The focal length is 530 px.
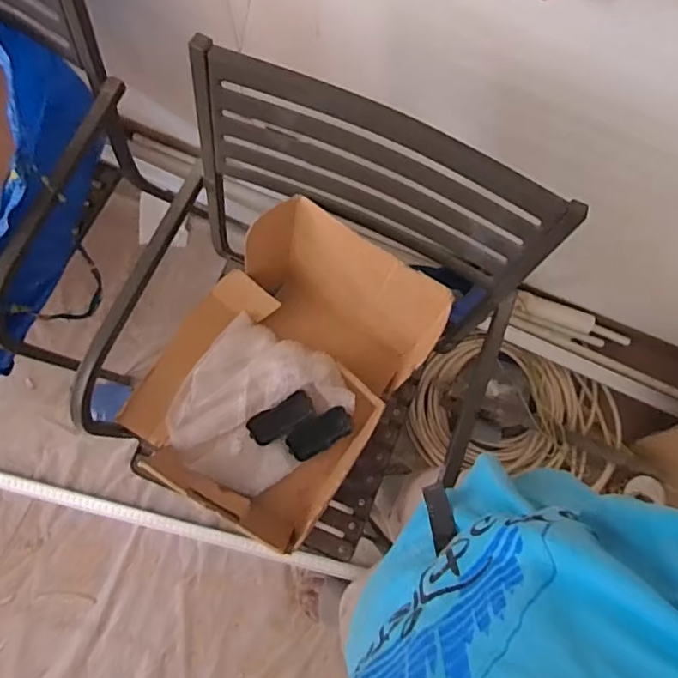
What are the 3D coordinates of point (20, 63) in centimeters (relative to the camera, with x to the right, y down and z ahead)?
(-42.7, -36.9, 70.8)

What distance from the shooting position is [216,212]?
81.6 cm

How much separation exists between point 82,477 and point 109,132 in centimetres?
80.5

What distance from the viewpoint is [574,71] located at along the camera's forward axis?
661 millimetres

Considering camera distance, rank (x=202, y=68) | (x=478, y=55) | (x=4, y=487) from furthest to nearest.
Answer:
(x=4, y=487), (x=478, y=55), (x=202, y=68)

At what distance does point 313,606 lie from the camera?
1.198 metres

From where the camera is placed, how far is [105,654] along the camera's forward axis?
1.176m

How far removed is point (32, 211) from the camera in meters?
0.702

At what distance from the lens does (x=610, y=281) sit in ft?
3.929

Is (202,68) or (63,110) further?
(63,110)

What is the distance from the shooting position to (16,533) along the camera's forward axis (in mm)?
1220

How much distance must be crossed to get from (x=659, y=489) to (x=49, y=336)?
1.501m

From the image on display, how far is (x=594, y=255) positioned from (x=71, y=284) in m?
1.252

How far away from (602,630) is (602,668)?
0.064ft

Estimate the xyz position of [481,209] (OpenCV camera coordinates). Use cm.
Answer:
(16.6, -15.0, 61.4)

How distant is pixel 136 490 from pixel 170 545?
15.0 centimetres

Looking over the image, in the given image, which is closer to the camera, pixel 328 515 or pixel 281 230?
pixel 281 230

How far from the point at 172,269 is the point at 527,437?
95.2 centimetres

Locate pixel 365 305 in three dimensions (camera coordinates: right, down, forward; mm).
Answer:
(44, -55, 883)

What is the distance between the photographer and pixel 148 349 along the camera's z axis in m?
1.306

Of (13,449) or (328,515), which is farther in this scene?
(13,449)

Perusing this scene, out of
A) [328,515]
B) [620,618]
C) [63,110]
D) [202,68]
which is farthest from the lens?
[328,515]

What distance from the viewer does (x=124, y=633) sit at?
1.181 m
